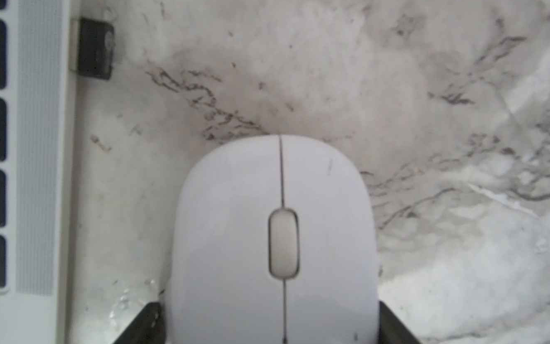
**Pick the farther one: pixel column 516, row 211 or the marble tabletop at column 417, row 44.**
pixel column 516, row 211

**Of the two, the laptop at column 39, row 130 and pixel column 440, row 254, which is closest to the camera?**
laptop at column 39, row 130

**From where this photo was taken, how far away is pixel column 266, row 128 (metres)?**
0.091

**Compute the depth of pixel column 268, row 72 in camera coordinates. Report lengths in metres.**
0.087

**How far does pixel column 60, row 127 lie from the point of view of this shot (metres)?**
0.074

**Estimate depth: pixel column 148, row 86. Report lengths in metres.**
0.082

